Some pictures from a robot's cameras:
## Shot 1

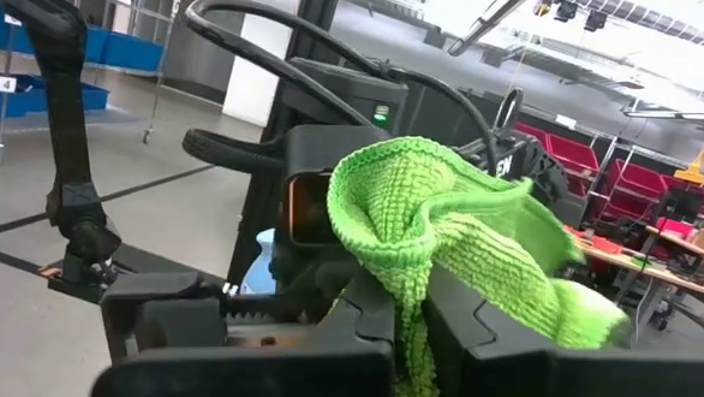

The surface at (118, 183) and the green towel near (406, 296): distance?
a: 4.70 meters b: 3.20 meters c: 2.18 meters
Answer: b: 3.20 meters
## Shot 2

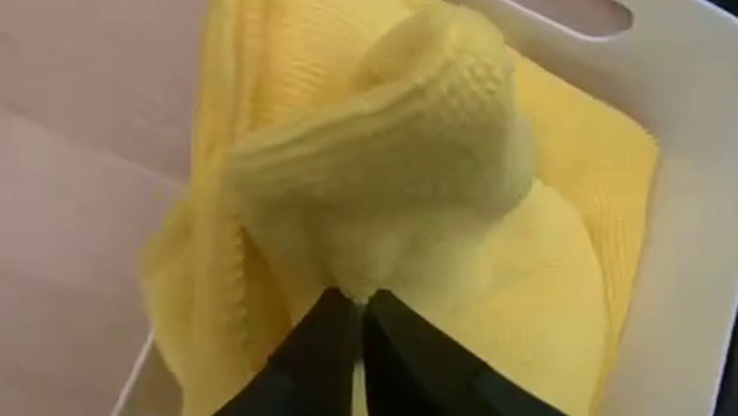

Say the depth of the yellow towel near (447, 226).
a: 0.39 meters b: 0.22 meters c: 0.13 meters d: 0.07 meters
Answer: c: 0.13 meters
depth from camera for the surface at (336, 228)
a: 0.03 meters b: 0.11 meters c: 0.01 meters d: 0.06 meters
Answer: b: 0.11 meters
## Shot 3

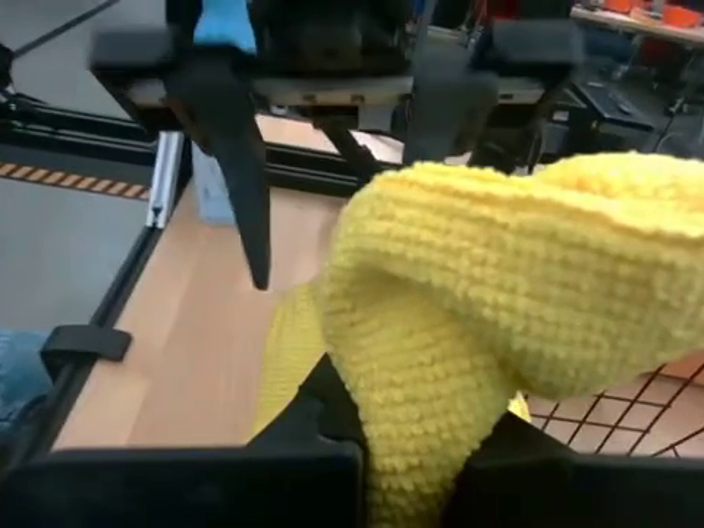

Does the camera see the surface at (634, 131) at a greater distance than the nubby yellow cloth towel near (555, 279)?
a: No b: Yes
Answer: b: Yes
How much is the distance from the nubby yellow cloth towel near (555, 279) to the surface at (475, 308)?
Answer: 0.01 meters
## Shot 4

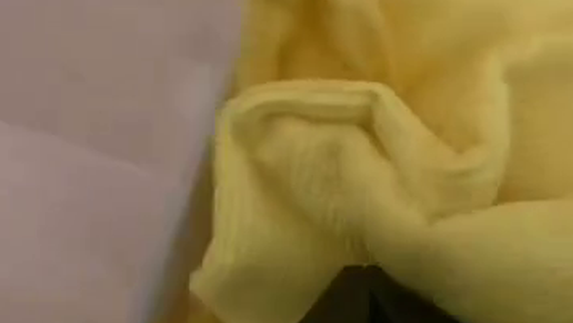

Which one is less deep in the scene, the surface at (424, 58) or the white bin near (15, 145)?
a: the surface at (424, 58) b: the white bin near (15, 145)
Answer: a: the surface at (424, 58)
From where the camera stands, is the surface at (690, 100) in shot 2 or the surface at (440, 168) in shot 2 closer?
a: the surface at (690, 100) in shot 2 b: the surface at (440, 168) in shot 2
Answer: b: the surface at (440, 168) in shot 2
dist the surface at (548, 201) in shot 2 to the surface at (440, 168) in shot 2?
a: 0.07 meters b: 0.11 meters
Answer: a: 0.07 meters
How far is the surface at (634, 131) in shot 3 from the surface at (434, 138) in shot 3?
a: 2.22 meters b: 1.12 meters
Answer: a: 2.22 meters
